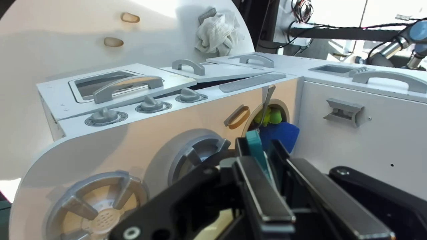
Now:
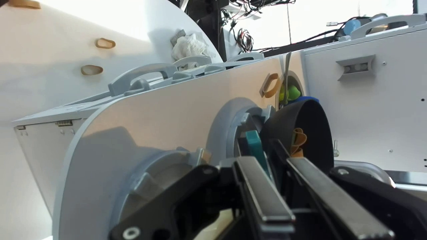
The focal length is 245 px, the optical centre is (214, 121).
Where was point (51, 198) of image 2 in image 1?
hidden
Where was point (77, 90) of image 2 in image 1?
[98, 59]
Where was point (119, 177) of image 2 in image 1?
[61, 190]
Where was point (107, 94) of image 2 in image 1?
[114, 76]
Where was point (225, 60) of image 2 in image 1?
[272, 29]
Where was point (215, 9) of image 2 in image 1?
out of view
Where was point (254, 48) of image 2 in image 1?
[310, 22]
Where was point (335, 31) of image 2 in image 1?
[404, 26]
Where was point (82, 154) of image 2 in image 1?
[32, 176]
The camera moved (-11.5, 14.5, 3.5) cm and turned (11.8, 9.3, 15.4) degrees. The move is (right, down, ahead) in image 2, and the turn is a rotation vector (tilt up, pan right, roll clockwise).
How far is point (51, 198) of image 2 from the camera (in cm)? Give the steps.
In image 1: hidden, so can't triangulate
Depth ≈ 45.5 cm
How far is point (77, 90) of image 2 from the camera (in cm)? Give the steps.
In image 1: (98, 59)
Lens distortion: small
With the camera's turn undone = (98, 59) rotated by (-11.8, -9.3, -15.4) degrees = (41, 148)
Parallax in y = 148 - 90 = 58 px
Pixels from centre = 148 - 121 = 27 px
Depth = (focal length × move down - pixels from centre × move ahead) / parallax = (245 × 14.5 - 27 × 3.5) / 58 = (3552.5 - 94.5) / 58 = 3458 / 58 = 59.6 cm
